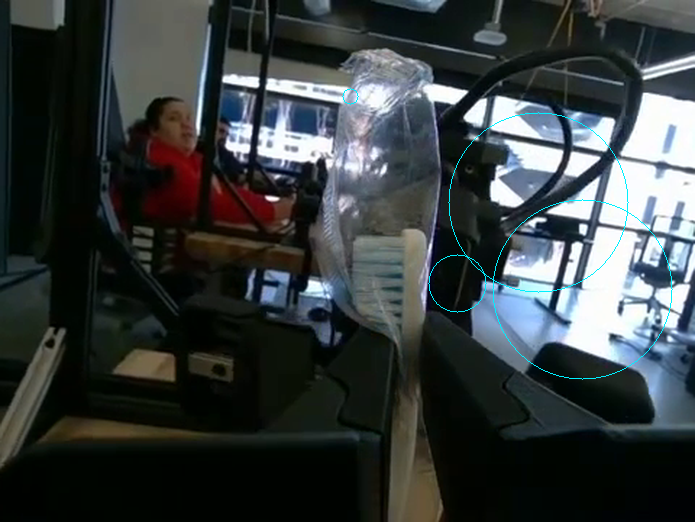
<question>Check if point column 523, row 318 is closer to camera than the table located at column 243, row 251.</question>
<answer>no</answer>
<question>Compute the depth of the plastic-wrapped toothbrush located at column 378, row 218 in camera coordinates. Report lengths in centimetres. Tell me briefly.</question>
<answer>10 centimetres, roughly.</answer>
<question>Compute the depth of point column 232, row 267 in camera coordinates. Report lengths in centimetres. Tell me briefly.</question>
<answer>Maybe 152 centimetres.</answer>
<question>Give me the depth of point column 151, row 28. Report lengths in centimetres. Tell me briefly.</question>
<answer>I'd estimate 339 centimetres.</answer>
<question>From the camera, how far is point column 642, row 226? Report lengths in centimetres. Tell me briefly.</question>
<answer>It's 427 centimetres away.</answer>
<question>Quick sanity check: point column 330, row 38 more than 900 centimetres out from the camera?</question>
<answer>no</answer>
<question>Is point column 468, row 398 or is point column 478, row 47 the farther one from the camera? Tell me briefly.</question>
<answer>Point column 478, row 47 lies farther out.</answer>
